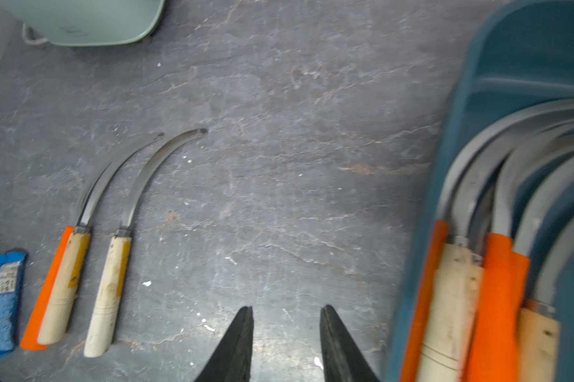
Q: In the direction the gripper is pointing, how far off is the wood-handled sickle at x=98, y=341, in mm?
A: 90
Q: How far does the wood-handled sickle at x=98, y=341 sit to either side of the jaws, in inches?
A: left by 8.6
